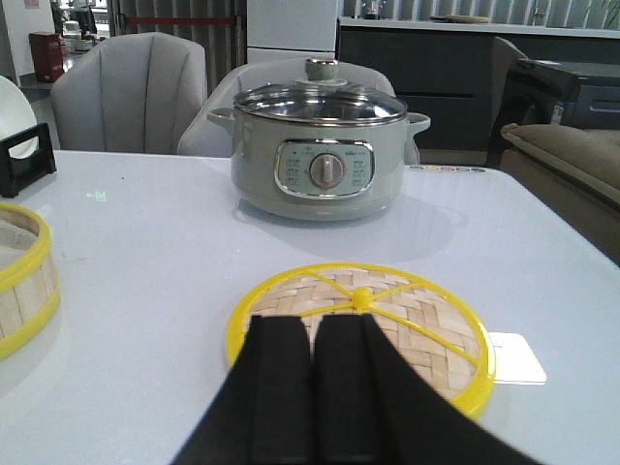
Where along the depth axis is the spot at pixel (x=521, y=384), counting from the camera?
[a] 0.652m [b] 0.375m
b
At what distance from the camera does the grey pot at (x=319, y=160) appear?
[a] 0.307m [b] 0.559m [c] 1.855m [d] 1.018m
b
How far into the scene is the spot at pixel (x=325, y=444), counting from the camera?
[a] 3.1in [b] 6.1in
a
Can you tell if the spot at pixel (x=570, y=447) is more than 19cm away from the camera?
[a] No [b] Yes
b
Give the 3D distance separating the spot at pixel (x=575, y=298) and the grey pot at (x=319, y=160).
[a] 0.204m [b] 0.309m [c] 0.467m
b
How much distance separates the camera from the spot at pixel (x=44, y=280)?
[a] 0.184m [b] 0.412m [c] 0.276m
b
